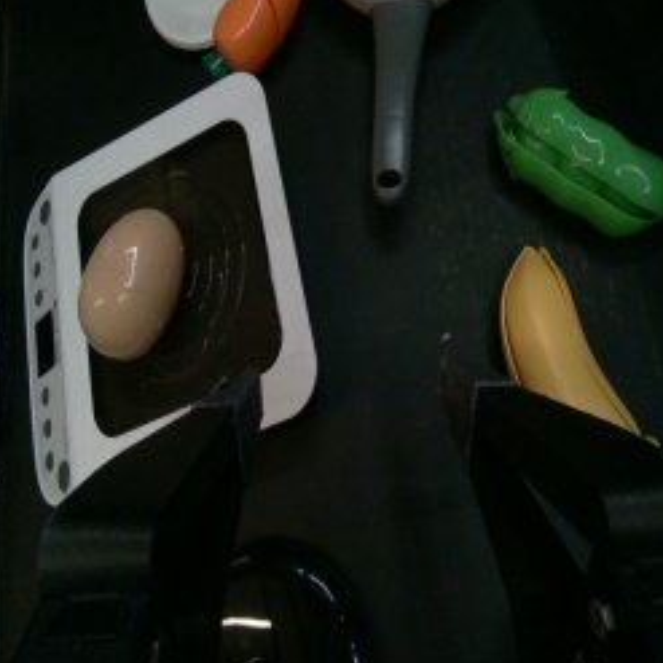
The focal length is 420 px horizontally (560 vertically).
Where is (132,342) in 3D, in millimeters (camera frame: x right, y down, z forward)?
(-96, 4, 203)

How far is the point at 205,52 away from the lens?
268mm

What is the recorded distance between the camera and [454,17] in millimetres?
246

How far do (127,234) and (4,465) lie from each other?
167mm

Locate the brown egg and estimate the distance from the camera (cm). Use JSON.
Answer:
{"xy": [130, 280], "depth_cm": 19.7}

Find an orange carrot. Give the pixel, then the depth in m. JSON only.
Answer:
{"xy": [259, 17], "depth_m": 0.243}

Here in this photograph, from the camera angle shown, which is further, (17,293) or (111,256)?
(17,293)

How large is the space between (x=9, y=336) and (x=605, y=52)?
384mm

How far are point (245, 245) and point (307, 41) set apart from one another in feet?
0.39

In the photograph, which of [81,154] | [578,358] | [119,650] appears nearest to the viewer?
[119,650]

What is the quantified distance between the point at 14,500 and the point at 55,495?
0.190 ft

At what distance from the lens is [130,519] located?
0.07 metres

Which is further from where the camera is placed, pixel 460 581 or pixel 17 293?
pixel 17 293

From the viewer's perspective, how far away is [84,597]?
2.74 inches

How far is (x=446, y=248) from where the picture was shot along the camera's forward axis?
0.738 feet

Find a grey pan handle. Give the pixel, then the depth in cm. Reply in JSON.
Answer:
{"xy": [395, 111], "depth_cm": 21.5}

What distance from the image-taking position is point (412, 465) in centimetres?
20.9

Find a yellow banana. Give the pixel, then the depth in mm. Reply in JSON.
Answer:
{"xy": [559, 339], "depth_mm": 176}

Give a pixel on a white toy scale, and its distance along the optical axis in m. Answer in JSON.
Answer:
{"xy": [97, 194], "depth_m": 0.244}

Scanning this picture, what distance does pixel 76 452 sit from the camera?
227mm

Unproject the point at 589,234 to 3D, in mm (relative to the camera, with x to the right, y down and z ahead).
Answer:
(128, -36, 208)

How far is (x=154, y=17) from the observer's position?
0.27m

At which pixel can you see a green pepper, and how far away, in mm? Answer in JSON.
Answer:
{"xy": [591, 157], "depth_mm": 188}
